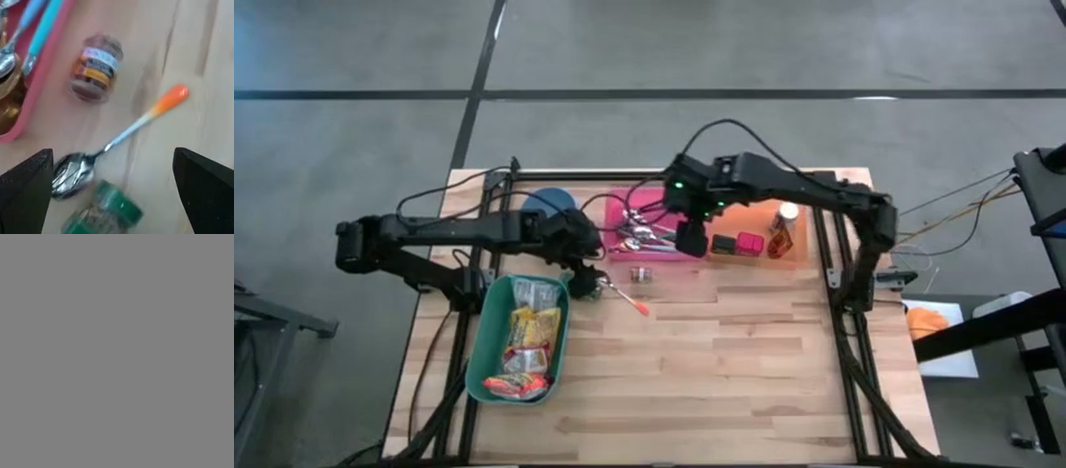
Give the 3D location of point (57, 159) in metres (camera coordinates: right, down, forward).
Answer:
(-0.054, 0.038, 0.229)

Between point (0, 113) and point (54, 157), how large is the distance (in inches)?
2.44

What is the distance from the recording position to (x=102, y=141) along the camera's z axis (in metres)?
0.241

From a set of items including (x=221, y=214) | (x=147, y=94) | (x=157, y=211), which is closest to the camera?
(x=221, y=214)

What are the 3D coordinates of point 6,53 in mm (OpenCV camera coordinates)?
(-103, -59, 227)

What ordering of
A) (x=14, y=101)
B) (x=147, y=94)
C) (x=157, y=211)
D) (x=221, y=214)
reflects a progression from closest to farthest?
(x=221, y=214) < (x=14, y=101) < (x=157, y=211) < (x=147, y=94)

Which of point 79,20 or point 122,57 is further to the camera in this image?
point 79,20

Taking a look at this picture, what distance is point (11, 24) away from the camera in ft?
0.801

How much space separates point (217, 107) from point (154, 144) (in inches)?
3.14

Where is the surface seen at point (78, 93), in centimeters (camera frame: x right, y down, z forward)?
(-3.5, -2.1, 23.1)

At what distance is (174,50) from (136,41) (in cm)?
4.3

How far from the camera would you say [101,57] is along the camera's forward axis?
0.216 metres

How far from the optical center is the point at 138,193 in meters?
0.238

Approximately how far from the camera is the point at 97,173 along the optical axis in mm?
234

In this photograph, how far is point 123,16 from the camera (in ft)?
0.905

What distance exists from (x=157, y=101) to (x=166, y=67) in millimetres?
39

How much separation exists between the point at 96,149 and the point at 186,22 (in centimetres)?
17.4

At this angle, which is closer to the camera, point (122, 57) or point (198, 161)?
point (198, 161)

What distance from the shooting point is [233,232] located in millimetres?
72

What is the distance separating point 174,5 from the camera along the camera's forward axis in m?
0.293

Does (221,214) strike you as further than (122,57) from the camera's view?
No

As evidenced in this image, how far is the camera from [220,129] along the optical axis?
27.0 centimetres

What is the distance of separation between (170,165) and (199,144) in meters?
0.038
